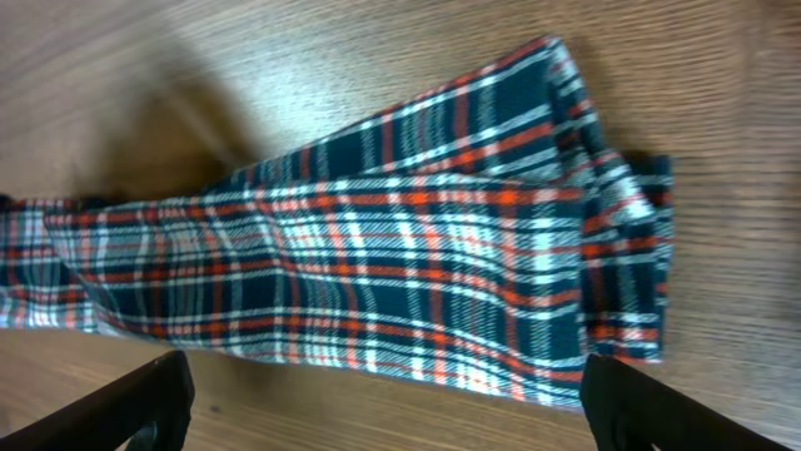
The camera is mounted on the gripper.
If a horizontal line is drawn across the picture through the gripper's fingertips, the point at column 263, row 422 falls below it.
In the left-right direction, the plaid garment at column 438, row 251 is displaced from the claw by 0.7 inches to the right.
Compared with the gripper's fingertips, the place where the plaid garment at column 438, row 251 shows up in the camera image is higher.
